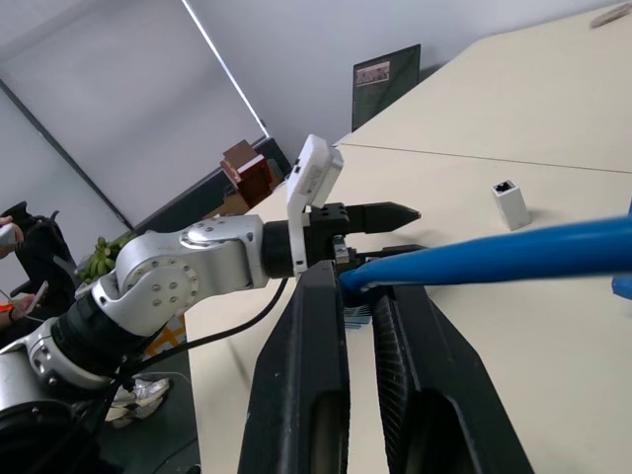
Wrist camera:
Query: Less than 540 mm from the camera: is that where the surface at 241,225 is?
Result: Yep
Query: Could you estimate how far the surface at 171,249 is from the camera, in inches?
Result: Around 11.8 in
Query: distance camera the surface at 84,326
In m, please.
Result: Around 0.299 m
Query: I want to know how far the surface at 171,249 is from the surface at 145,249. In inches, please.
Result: Around 0.7 in
